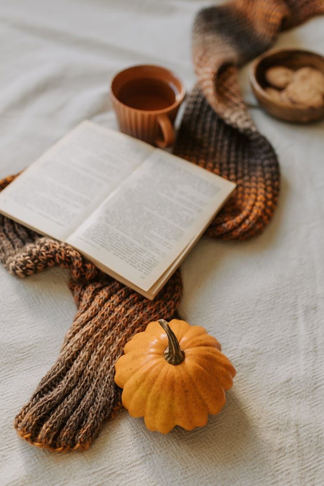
- Looking at this photo, what's the depth of the orange pumpkin at column 174, row 375? Use a full sentence.
- The image puts the orange pumpkin at column 174, row 375 at a depth of 52.3 cm.
- is the ceramic mug at column 147, row 103 nearer to camera compared to the pumpkin stem at column 173, row 346
- No
- how far away is the book page at column 151, row 218 from the camera in this shot
Use a full sentence.
- The distance from the camera to the book page at column 151, row 218 is 65.2 cm.
- Which of the mug rim at column 151, row 112 and the point at column 183, row 412 is at the front, depth-wise? Use a full sentence.
- Of the mug rim at column 151, row 112 and the point at column 183, row 412, the shallower in depth is the point at column 183, row 412.
- Which of the two, the point at column 242, row 150 or the point at column 96, row 370, is further from the camera? Use a full sentence.
- Looking at the point at column 242, row 150 and the point at column 96, row 370, the one further back is the point at column 242, row 150.
- The dark tea in mug at column 147, row 94 is how far from the camera? Use a full sentence.
- By my estimate, the dark tea in mug at column 147, row 94 is 73.8 cm from the camera.
